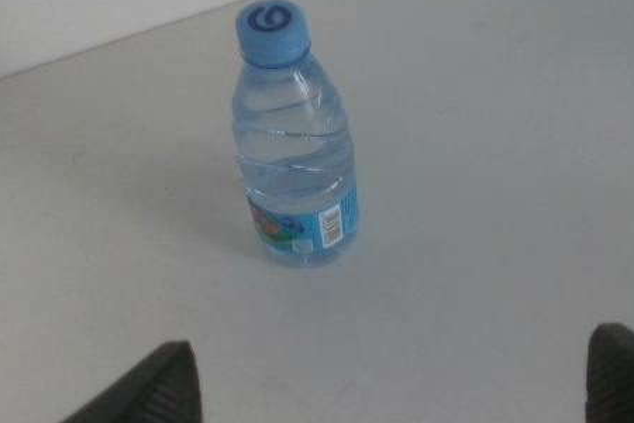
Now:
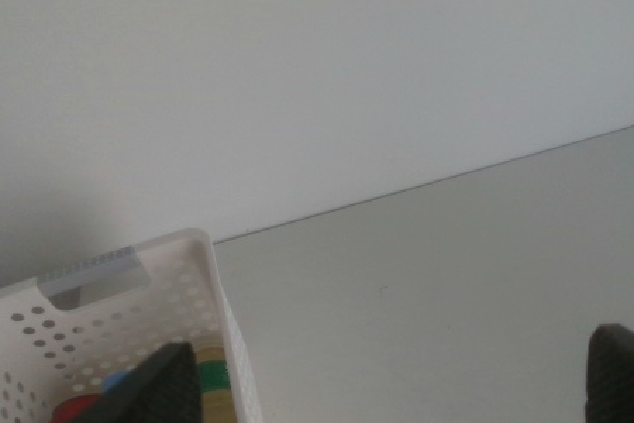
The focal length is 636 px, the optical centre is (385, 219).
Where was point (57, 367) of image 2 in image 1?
out of view
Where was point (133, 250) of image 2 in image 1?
out of view
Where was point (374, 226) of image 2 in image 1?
[55, 81]
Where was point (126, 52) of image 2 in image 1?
out of view
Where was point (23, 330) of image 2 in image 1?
out of view
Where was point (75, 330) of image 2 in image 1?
out of view
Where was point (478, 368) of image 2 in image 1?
[184, 219]
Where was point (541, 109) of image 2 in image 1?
out of view
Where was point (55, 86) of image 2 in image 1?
out of view
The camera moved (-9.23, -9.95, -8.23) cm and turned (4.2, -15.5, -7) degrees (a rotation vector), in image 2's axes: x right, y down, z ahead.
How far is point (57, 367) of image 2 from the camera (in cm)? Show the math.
In image 1: out of view, so can't triangulate
Depth by eye ~ 52.3 cm
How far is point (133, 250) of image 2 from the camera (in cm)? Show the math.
In image 1: out of view, so can't triangulate
Depth by eye ~ 47.8 cm
